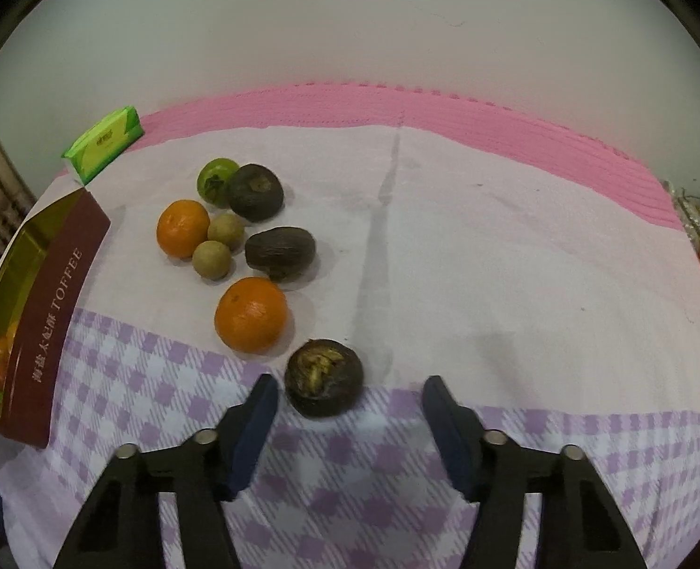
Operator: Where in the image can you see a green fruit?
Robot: [215, 180]
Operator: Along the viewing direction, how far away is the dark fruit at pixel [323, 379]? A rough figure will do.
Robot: 12 centimetres.
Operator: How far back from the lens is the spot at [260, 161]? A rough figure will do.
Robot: 24 centimetres.
